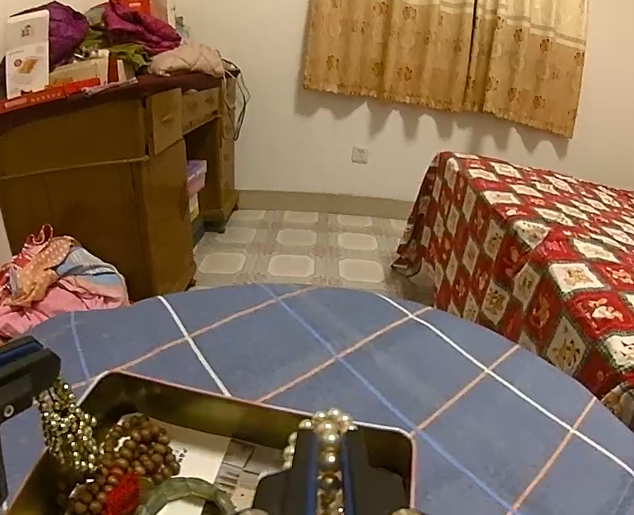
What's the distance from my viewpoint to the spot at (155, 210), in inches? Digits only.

45.2

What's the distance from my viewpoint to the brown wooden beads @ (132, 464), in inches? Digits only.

7.8

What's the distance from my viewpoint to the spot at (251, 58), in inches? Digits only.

77.4

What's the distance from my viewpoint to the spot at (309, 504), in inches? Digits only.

3.0

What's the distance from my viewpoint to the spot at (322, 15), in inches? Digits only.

70.9

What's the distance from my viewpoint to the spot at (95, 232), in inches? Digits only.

43.8

